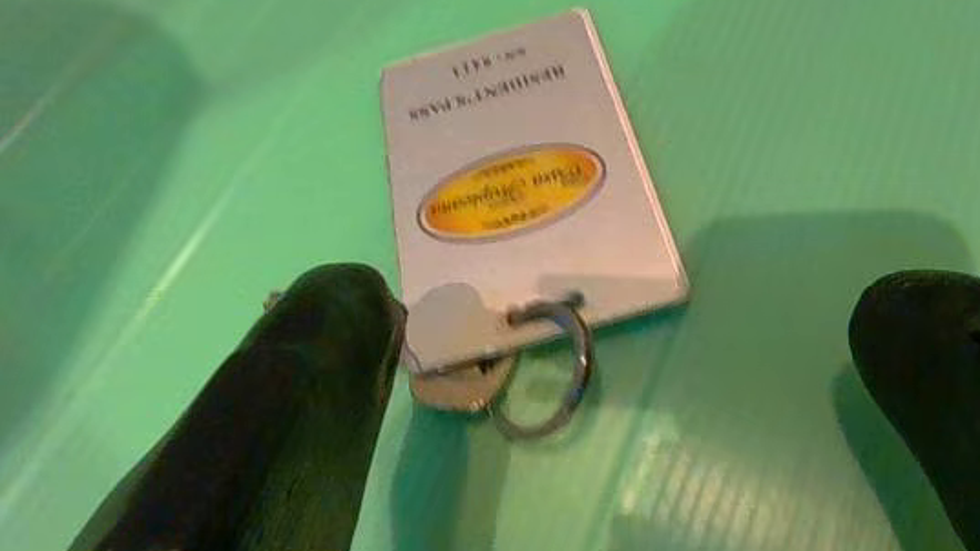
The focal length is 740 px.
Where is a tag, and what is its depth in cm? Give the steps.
Position in the image: (524, 197)
Endpoints: (395, 224), (638, 153)
Size in the image = sqrt((638 - 395)^2 + (224 - 153)^2) = 253 px
Actual size: about 4.6 cm
Distance = focal length * actual size / size in the image = 740 * 4.6 / 253 = 13.5 cm
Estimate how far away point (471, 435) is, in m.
0.117
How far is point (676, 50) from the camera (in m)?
0.149
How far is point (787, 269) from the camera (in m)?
0.119
